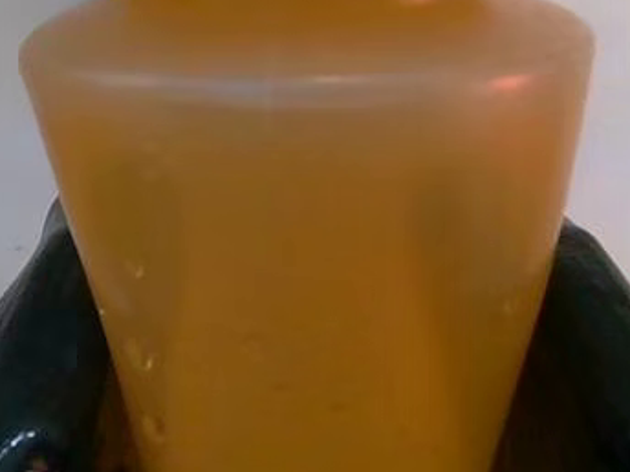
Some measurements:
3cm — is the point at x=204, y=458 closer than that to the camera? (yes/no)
No.
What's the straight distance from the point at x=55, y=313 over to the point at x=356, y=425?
2.6cm.
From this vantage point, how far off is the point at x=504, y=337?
6.5cm.
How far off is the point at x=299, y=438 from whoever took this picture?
6.2cm.
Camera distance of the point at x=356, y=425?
6.2cm.
